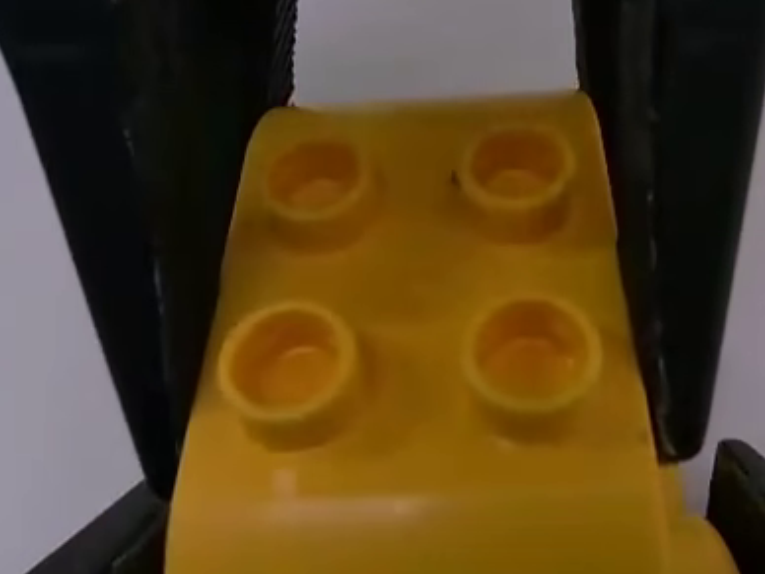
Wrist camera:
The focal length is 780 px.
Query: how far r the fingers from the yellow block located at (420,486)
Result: about 4.3 cm
